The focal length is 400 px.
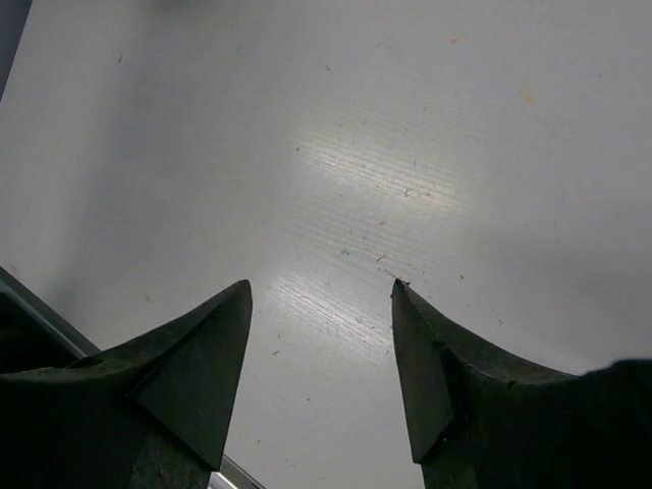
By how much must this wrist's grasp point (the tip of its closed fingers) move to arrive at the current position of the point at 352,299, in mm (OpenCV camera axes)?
(20, 27, 175)

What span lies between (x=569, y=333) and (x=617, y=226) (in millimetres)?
75

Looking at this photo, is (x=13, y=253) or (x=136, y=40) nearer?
(x=136, y=40)

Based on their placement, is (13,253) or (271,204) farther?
(13,253)

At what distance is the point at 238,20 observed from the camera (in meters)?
0.398

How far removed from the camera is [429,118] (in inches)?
12.19

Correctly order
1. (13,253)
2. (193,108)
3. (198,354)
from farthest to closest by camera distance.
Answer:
(13,253) → (193,108) → (198,354)

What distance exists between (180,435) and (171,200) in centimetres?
36.9

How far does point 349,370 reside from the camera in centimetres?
32.0

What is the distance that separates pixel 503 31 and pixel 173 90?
1.073 ft

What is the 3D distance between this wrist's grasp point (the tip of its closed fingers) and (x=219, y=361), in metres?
0.050

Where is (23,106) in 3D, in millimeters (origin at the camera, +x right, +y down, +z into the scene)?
(-427, -187, 544)

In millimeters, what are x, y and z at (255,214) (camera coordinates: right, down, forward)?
(-73, -26, 370)

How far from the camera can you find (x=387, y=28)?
1.085 ft

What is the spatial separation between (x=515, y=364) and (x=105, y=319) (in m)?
0.472

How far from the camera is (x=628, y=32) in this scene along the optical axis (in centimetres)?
26.0

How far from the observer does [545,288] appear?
26.8cm

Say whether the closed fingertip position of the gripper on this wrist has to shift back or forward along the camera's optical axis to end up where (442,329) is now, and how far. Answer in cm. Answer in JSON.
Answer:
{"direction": "back", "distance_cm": 5.3}

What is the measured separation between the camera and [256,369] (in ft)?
1.167

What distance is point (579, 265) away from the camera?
0.856 feet

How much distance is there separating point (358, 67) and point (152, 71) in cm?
25.1

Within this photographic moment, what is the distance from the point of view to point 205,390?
0.098 m

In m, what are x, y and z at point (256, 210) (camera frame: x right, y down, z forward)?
(-0.072, -0.030, 0.370)

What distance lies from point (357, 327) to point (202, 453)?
9.07 inches

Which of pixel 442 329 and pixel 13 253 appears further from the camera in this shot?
pixel 13 253

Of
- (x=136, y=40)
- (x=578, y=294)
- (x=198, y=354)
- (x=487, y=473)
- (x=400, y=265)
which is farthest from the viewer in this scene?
(x=136, y=40)

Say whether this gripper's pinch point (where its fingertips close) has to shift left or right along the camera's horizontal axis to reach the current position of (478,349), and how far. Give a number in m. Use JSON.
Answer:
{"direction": "right", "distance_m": 0.036}
